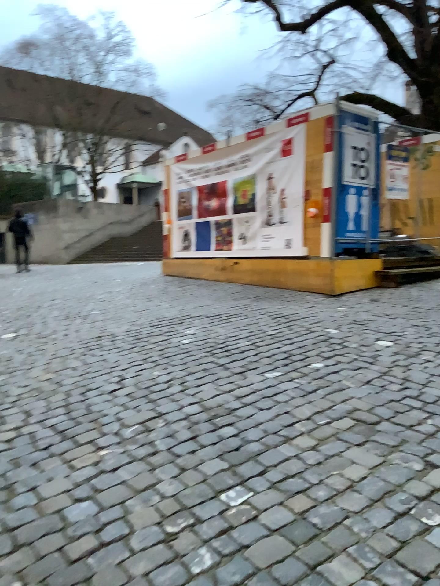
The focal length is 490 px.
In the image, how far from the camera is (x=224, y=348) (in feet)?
14.8

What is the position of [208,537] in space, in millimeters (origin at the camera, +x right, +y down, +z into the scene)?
(-42, 995, 1922)

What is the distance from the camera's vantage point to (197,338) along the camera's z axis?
4.84 meters

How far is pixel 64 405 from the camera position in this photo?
10.8 feet

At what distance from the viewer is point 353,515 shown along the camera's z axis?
6.64ft

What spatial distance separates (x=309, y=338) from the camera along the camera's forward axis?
4.72 m

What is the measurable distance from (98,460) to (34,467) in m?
0.33

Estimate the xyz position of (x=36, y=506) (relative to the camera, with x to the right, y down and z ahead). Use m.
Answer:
(-0.82, 0.98, 2.18)

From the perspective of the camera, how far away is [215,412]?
3094 millimetres

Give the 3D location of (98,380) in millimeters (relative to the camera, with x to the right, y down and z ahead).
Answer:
(-931, 723, 3758)

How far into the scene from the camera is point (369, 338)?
15.1ft

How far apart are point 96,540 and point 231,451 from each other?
875 millimetres

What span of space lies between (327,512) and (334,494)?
146 mm

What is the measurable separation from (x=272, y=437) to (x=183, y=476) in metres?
0.61

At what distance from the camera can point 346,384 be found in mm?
3484

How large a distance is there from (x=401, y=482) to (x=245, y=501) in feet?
2.41

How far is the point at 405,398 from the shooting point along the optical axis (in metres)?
3.20
